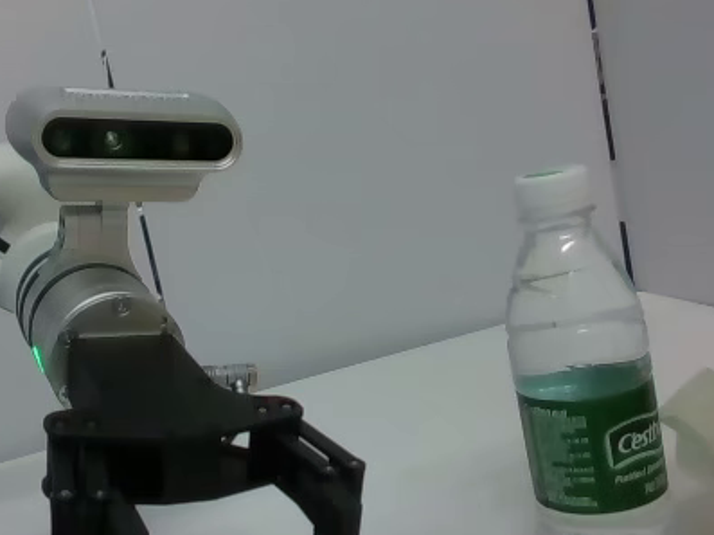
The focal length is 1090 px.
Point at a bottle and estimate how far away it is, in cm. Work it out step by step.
Location: (592, 393)
Edges: (514, 380), (651, 358)
Size in pixels = √((651 − 514)² + (380 − 358)²) = 139 px
Actual size ≈ 5.8 cm
Depth = focal length × actual size / size in pixels = 1090 × 5.8 / 139 = 45.5 cm
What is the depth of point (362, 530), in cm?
58.8
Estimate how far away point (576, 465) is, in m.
0.476
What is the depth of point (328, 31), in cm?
88.2
